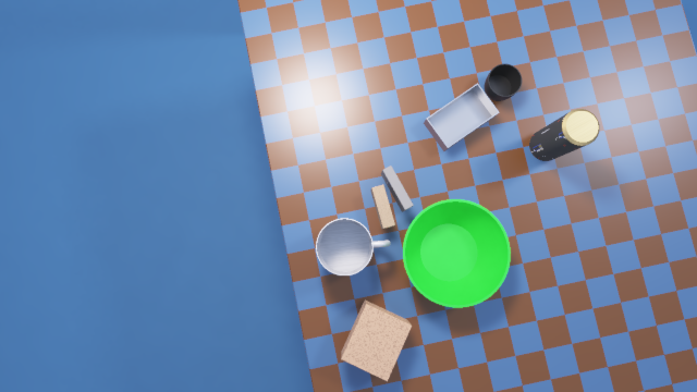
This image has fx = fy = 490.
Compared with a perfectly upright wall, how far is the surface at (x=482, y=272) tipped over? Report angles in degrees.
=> 37
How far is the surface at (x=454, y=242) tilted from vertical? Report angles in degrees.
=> 90
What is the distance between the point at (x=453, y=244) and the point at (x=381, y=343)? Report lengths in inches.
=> 7.8
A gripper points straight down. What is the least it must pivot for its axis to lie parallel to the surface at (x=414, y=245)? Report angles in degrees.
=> 36
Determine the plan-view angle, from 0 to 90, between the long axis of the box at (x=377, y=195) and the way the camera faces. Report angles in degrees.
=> 16
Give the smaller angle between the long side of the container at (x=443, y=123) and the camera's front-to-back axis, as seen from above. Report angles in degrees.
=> 55
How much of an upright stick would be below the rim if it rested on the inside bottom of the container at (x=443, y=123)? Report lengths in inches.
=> 1.2
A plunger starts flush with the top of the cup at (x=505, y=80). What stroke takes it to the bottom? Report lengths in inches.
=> 1.5
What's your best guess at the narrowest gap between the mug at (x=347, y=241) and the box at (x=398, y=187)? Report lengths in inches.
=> 2.1
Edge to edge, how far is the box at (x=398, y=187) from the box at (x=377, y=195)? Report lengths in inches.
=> 0.3
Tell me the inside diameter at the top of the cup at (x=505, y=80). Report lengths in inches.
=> 2.0
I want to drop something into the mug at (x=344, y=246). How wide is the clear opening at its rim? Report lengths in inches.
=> 3.2
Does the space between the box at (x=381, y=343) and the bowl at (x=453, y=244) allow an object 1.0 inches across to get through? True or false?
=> true
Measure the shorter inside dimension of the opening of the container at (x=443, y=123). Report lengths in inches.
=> 2.2
